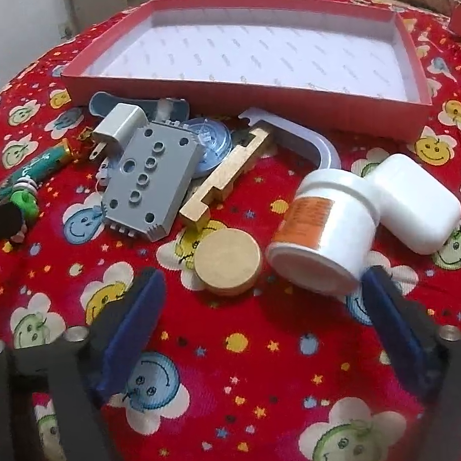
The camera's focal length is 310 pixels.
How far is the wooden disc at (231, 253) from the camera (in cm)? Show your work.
True size ≈ 3.2 cm
Endpoints: (212, 293), (243, 230)
Apparent size = √((243 - 212)² + (293 - 230)²) = 70 px
Depth = focal length · true size / apparent size = 310 · 3.2 / 70 = 14.2 cm
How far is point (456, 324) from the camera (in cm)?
11.9
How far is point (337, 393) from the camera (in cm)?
10.7
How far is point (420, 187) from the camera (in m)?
0.149
